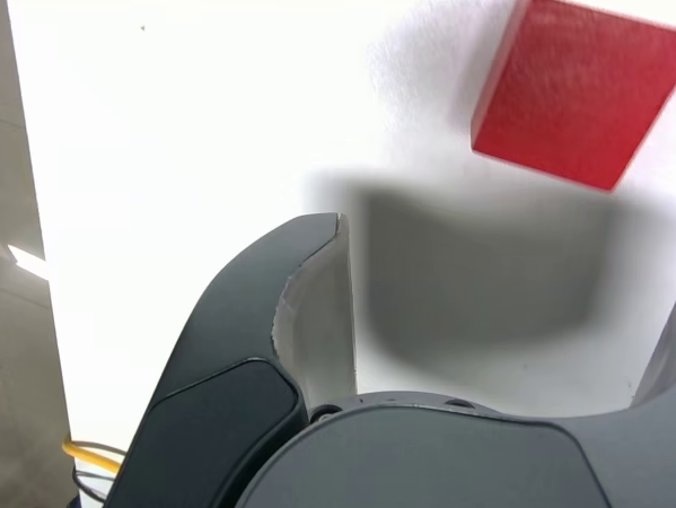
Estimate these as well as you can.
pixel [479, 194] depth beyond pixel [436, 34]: 2 centimetres
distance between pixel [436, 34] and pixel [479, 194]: 6 centimetres
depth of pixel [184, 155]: 19 centimetres
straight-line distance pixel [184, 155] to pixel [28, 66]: 8 centimetres
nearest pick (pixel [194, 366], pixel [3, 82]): pixel [194, 366]
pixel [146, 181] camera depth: 20 centimetres
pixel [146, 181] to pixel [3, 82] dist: 126 centimetres
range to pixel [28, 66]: 19 centimetres
